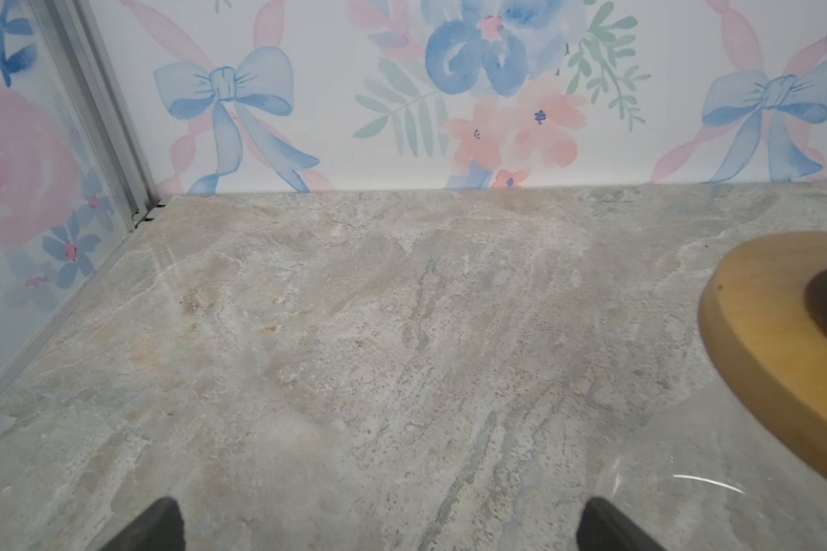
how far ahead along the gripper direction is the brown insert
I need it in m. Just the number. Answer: 0.036
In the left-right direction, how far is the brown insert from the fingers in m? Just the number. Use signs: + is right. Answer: 0.122
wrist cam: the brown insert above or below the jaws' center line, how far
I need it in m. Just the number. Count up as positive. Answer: 0.035
